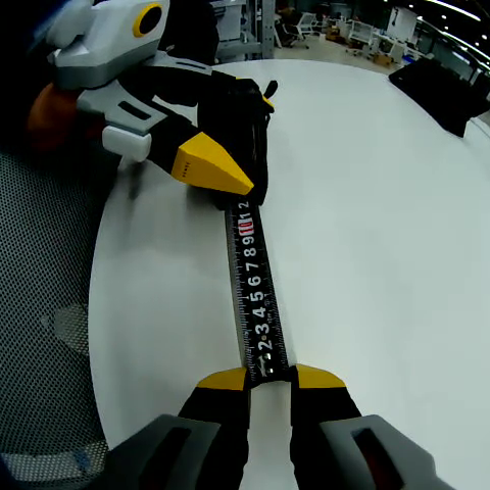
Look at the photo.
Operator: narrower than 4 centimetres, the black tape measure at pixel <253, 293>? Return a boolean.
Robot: true
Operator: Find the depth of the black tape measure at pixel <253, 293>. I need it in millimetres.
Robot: 119 millimetres
